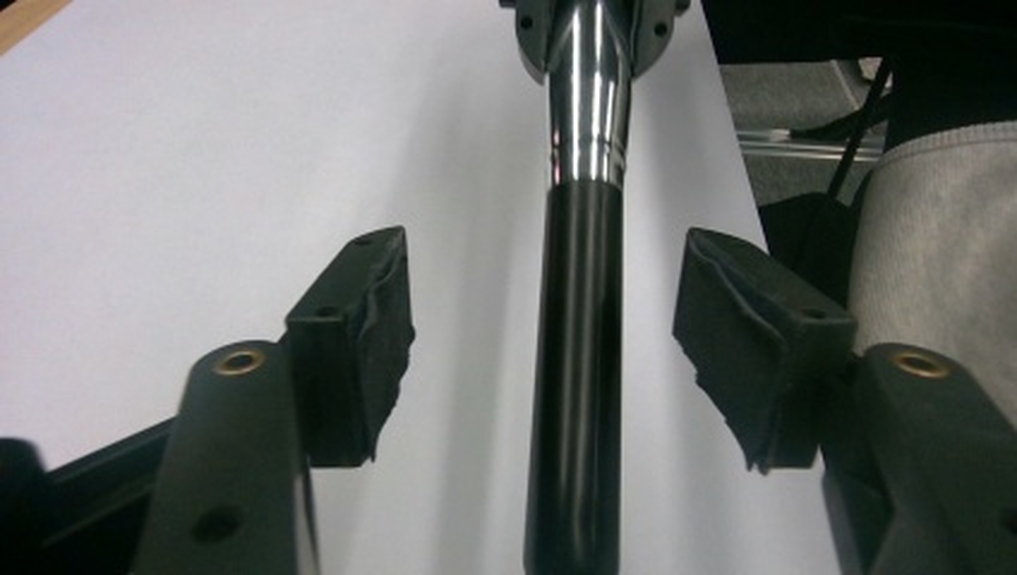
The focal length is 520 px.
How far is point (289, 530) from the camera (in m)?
0.048
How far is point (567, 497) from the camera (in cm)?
8.6
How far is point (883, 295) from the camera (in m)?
0.237
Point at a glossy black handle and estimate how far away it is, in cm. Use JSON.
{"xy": [574, 506], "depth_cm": 8.6}
